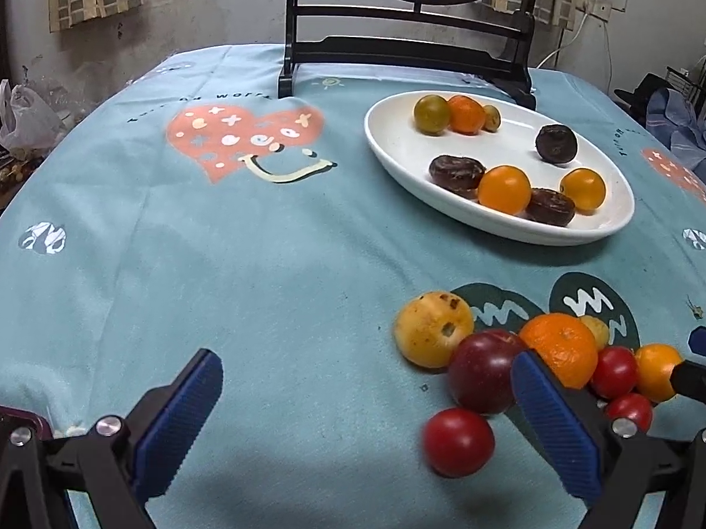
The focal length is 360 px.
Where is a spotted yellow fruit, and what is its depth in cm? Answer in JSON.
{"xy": [433, 328], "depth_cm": 15.8}
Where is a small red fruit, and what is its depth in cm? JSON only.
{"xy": [458, 441], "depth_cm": 12.4}
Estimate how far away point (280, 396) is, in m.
0.154
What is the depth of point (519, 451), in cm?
14.1
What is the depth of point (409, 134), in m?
0.341
